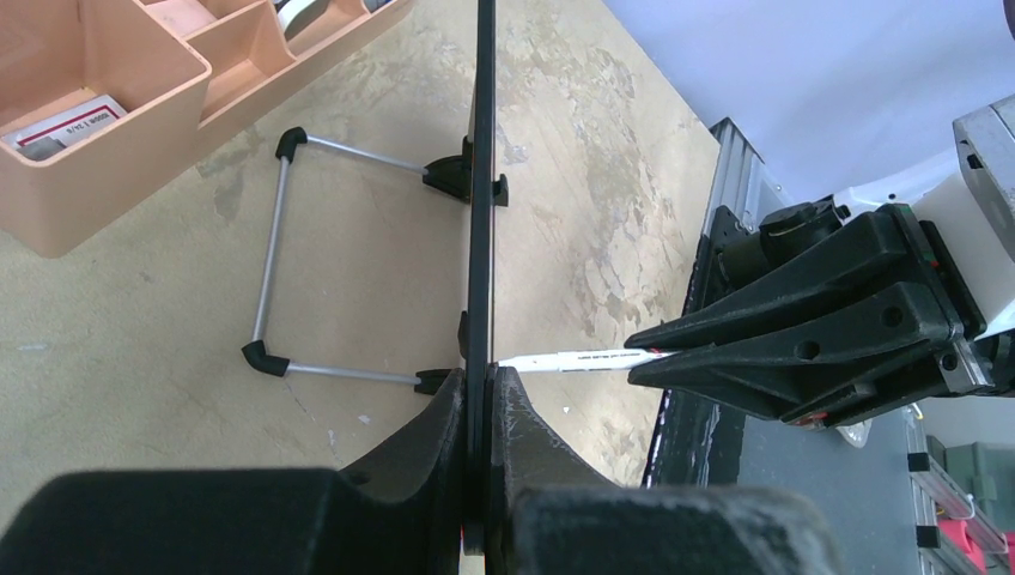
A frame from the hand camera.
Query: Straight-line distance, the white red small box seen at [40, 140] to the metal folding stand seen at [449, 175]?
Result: roughly 9 inches
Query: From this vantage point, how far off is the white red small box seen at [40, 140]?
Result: roughly 10 inches
